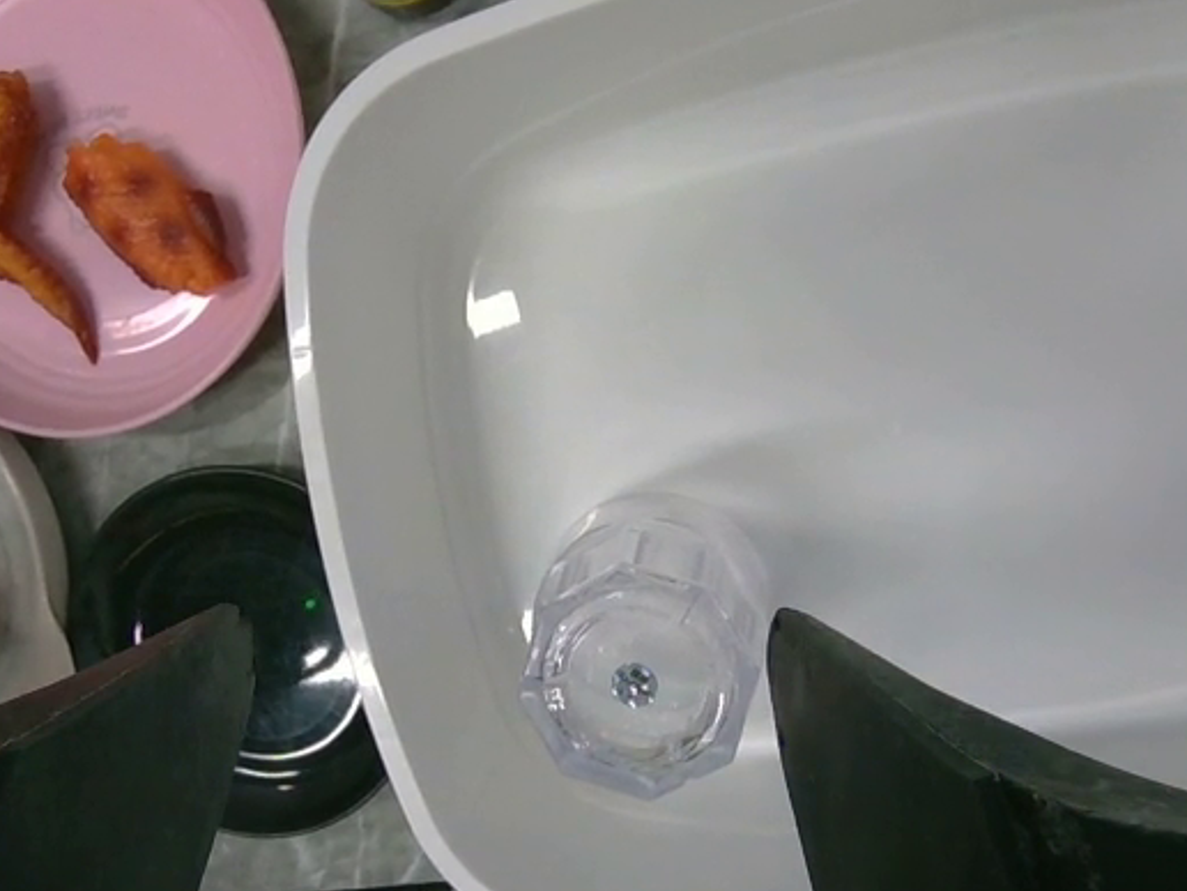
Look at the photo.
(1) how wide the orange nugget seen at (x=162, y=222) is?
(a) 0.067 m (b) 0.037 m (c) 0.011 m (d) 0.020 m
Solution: (b)
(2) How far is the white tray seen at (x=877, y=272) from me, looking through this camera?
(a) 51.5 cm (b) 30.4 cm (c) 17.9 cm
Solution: (b)
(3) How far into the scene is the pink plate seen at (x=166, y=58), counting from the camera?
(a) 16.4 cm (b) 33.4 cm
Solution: (b)
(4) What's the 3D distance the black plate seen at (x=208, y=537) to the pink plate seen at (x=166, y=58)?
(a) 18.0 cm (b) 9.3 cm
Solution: (a)
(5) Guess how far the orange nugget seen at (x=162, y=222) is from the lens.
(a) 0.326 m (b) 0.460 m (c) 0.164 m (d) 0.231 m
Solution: (a)
